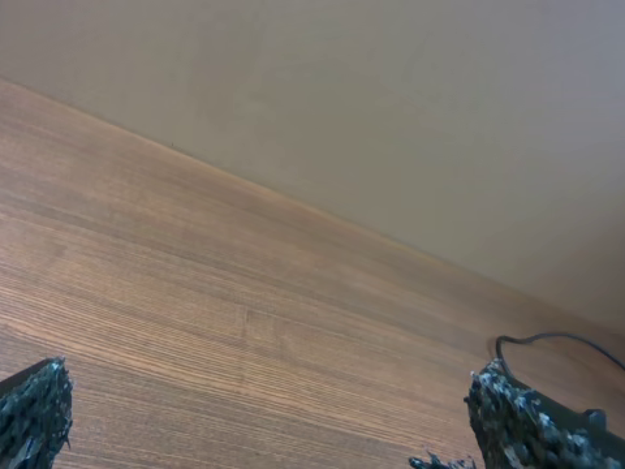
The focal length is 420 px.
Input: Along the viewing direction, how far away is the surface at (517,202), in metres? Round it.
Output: It's 0.69 metres away.
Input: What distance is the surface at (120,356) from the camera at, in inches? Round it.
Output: That's 11 inches.
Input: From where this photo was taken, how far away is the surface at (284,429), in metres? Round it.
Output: It's about 0.30 metres away.
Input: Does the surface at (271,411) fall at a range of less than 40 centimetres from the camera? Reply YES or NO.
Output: YES
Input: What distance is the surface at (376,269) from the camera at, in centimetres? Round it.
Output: It's roughly 58 centimetres from the lens.
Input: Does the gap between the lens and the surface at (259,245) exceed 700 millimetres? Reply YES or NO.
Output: NO
